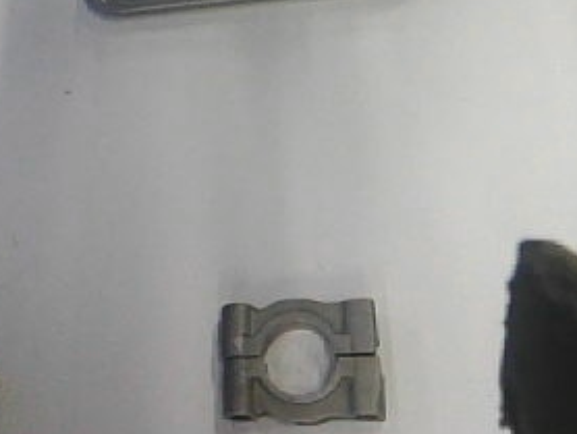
What distance is point (5, 3) from the camera at? Report lengths in inches.
17
What distance is point (416, 5) from the camera at? Report lengths in inches.
16
What distance is point (260, 214) from the camera at? Report lengths in inches.
15
What distance is point (258, 165) from the camera at? Report lengths in inches.
15
What distance is point (208, 256) from the camera at? Report lengths in inches.
15
What distance is point (345, 198) from the camera at? Report lengths in inches.
15
